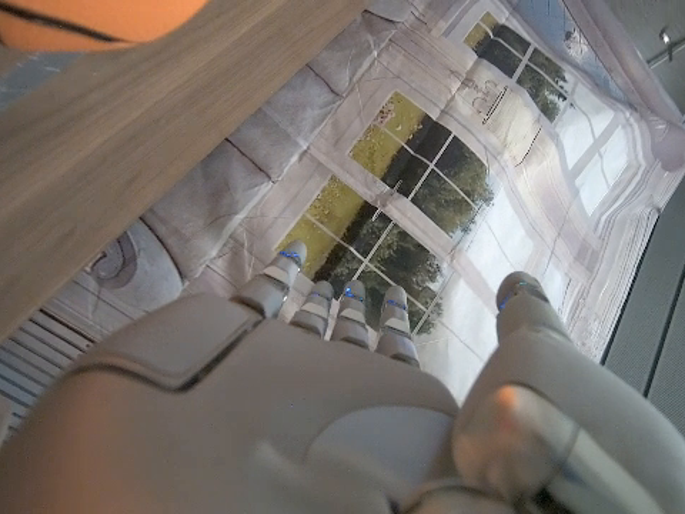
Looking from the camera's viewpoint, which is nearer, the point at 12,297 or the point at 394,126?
the point at 12,297

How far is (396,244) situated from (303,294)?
0.546 feet

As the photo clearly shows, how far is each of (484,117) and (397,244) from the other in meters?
0.284

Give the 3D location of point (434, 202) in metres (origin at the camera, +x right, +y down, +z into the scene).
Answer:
(0.158, -0.086, 0.529)

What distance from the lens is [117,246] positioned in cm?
45.4

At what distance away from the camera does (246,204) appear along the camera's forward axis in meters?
0.499

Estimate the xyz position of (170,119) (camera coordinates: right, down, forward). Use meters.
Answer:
(-0.177, -0.132, 0.351)

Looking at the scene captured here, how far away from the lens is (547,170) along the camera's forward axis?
0.626 metres

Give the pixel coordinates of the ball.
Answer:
(76, 17)

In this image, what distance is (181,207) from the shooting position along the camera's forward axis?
0.481 meters

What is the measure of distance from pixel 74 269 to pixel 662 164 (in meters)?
1.253

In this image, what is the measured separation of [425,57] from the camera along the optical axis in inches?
23.39

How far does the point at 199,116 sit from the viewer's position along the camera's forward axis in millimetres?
391

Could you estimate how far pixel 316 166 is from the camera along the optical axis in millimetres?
530

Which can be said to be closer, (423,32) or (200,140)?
(200,140)

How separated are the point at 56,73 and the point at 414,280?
1.452ft

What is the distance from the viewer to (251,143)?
51.6 cm

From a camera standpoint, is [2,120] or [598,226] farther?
[598,226]
